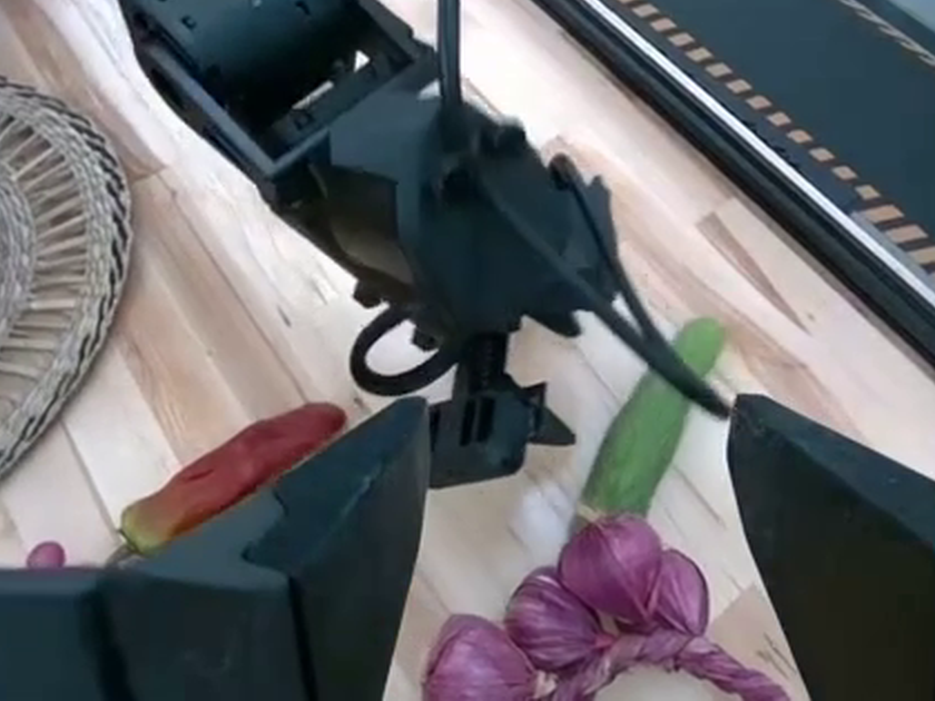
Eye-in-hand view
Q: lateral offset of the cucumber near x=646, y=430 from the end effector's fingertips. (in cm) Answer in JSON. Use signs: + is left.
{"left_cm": -6.2}
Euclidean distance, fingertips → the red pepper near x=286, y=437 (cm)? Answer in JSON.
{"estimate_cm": 32.4}
